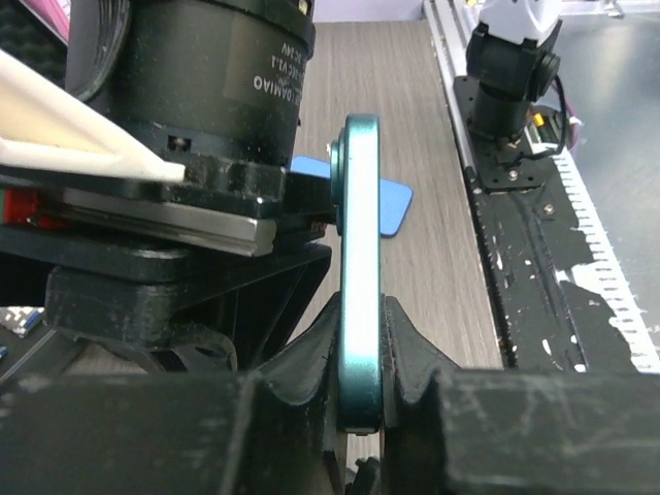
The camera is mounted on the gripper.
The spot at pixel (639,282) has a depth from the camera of four hundred ten millimetres.
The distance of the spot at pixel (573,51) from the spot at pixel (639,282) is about three hundred eighty-nine millimetres.
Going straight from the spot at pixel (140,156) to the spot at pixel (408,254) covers three hundred ninety-two millimetres.
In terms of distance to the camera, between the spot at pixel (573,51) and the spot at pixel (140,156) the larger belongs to the spot at pixel (573,51).
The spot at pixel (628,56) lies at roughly six hundred seven millimetres from the camera.
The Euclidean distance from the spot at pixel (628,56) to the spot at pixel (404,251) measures four hundred eighty millimetres.
